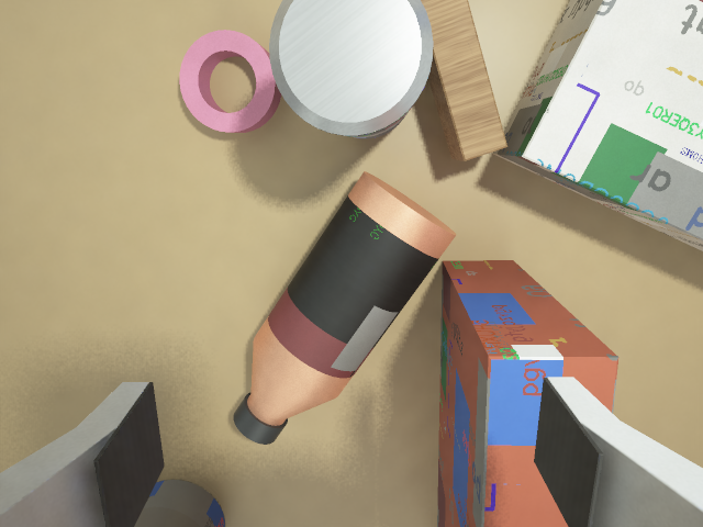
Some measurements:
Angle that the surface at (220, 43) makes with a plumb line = 90°
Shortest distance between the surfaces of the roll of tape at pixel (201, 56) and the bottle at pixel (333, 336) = 0.062 m
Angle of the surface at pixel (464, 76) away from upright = 90°
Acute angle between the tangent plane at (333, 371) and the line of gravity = 59°
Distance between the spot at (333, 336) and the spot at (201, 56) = 0.165 m
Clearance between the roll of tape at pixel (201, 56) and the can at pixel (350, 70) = 0.022 m
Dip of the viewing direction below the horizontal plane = 76°
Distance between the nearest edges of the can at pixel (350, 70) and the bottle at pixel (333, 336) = 0.017 m
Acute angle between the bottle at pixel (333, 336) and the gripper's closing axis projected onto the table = 56°
